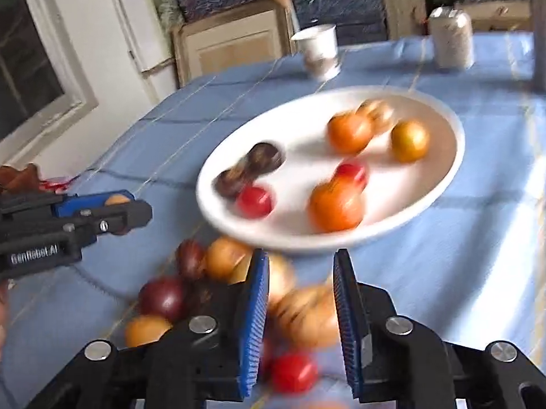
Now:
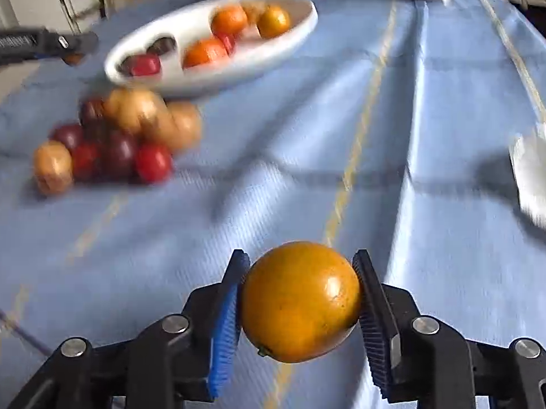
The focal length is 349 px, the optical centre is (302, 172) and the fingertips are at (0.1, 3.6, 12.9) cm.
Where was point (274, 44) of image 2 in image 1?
[420, 184]
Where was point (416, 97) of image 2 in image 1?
out of view
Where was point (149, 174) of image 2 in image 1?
[290, 385]
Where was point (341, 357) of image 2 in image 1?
out of view
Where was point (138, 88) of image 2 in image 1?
[250, 243]
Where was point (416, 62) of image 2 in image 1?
out of view
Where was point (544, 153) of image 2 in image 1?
out of view
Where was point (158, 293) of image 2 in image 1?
out of view
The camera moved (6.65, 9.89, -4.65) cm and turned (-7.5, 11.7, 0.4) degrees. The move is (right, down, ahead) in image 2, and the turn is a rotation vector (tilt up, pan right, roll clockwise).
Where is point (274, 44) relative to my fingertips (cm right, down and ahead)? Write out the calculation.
Same point in image 1: (420, 184)
Lens distortion: too large to triangulate
Depth ≈ 29.4 cm
Right of the camera ≈ -2.5 cm
Down from the camera ≈ -11.4 cm
Offset = (right, down, depth) - fingertips = (-2.5, -11.4, 29.4) - (0.1, 3.6, 12.9) = (-2.6, -15.0, 16.5) cm
Between the fingers? no
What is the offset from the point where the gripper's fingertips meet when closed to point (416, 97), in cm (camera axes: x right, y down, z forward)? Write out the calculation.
Same point in image 1: out of view, so can't triangulate
Depth ≈ 24.4 cm
Right of the camera ≈ 8.5 cm
Down from the camera ≈ -5.5 cm
Offset = (right, down, depth) - fingertips = (8.5, -5.5, 24.4) - (0.1, 3.6, 12.9) = (8.4, -9.1, 11.5) cm
Between the fingers? no
